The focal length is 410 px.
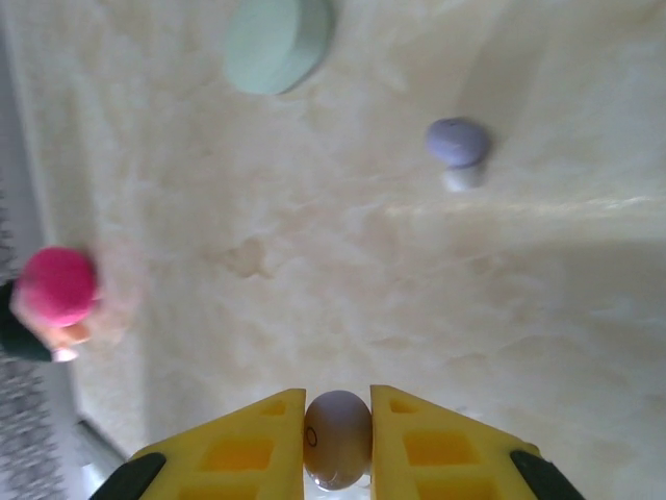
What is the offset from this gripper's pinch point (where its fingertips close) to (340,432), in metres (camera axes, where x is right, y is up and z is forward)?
(0.001, -0.001, -0.010)

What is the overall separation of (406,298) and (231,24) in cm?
15.5

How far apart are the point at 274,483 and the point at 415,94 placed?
0.498 ft

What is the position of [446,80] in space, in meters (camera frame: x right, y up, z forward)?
(0.043, 0.066, 0.156)

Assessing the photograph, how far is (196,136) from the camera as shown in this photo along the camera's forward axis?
281 mm

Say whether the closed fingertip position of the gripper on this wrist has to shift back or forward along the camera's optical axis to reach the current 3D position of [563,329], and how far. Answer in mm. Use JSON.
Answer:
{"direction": "forward", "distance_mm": 50}

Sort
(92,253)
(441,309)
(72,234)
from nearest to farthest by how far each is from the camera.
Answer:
(441,309) → (92,253) → (72,234)

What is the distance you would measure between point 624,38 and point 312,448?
0.14 metres

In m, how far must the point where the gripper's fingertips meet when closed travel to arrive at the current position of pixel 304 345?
0.15

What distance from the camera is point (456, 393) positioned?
0.582ft

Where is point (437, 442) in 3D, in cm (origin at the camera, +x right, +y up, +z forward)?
(1.8, -3.3, 7.1)

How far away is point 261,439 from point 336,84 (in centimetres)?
16.6

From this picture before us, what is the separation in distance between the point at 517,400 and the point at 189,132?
25.7cm

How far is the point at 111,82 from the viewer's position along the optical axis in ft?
1.18

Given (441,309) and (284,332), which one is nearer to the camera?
(441,309)

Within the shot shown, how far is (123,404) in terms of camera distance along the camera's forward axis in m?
0.50

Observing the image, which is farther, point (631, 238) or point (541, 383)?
point (541, 383)

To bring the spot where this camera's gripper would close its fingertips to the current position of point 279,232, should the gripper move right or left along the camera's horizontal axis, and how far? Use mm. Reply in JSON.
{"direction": "left", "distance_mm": 32}

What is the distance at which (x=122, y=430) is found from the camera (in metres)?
0.52

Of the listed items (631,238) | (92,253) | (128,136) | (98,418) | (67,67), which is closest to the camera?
(631,238)

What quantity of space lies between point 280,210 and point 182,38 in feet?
0.47

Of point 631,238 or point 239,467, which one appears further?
point 631,238

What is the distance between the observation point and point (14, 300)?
0.48 meters

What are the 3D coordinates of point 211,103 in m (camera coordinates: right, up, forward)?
(-0.078, 0.097, 0.262)

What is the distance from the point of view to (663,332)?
12.4cm

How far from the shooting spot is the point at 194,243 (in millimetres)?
308

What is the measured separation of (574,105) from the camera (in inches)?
5.08
